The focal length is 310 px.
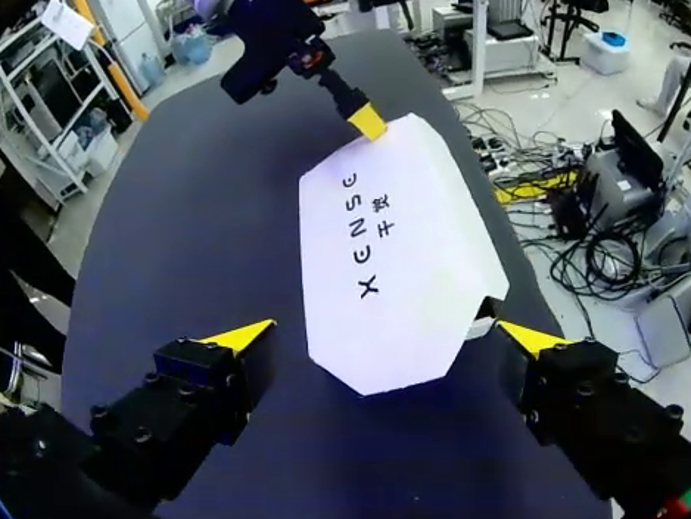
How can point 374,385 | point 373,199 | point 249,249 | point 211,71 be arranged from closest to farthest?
point 374,385 → point 373,199 → point 249,249 → point 211,71

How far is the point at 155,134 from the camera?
1.889 ft

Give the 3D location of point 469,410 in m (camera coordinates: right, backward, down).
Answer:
(0.095, -0.218, 0.127)

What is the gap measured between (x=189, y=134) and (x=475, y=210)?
54.4cm

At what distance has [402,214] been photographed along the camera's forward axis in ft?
0.75

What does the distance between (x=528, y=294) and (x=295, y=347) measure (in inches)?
8.63

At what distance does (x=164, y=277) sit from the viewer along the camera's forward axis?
360 millimetres

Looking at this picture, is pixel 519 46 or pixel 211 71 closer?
pixel 519 46

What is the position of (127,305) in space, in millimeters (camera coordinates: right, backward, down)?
(-306, -355, 76)

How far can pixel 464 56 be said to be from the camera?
4.920 feet

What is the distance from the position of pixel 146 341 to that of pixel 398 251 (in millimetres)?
324

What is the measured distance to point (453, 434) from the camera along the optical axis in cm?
21.3

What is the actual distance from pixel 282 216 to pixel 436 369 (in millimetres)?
252

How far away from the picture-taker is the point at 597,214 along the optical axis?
0.80m

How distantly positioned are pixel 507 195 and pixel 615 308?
2.008ft

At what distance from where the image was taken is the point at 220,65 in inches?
104.33

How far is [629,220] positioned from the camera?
0.76 meters

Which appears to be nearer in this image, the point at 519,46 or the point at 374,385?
the point at 374,385

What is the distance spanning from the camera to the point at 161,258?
37.7 cm

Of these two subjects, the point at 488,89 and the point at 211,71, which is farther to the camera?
the point at 211,71

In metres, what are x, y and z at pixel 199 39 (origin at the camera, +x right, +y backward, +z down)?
(-1.822, -2.662, -2.433)

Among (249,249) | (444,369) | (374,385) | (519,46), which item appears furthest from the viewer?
(519,46)

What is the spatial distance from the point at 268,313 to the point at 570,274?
96.1 centimetres
